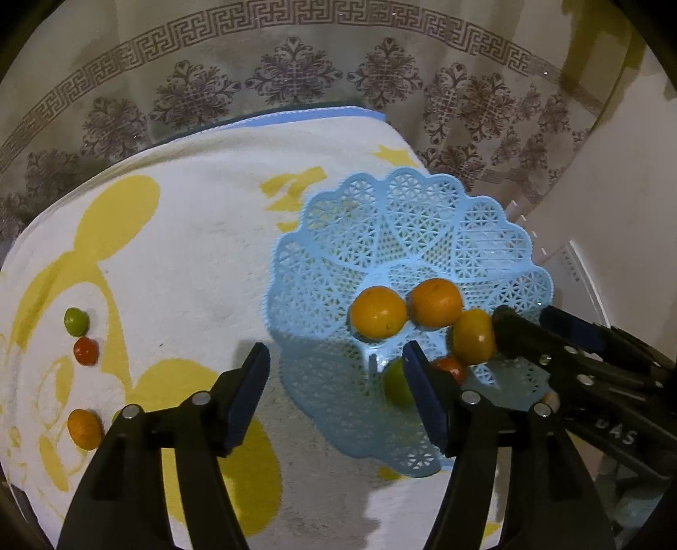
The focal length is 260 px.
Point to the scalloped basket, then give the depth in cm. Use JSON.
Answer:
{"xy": [406, 237], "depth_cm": 21.7}

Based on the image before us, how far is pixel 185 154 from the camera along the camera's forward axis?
0.872ft

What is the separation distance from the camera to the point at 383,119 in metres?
0.334

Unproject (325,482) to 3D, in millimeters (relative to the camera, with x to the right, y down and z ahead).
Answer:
(-7, 142, 142)

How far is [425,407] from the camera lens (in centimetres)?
8.6

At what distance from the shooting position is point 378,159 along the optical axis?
0.263m

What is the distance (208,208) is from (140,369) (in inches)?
6.54

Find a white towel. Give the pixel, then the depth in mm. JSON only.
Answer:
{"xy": [191, 262], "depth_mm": 207}

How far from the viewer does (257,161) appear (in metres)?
0.253

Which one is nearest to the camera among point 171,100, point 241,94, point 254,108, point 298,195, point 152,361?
point 152,361

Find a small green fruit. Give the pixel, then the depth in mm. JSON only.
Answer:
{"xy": [396, 383], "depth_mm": 153}

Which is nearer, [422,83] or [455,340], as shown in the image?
[455,340]

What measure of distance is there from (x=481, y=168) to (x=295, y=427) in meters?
0.535

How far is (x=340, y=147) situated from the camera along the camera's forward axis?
26.6 cm

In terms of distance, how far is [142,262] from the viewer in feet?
0.671

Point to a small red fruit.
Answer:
[452, 367]

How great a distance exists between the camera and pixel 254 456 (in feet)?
0.487

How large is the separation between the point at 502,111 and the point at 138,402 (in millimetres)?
619

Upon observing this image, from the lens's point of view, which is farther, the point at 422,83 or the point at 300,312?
the point at 422,83

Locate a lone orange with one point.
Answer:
(83, 428)

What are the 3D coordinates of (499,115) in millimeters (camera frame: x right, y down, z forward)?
(284, -285, 319)

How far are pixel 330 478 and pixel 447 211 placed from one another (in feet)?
0.757
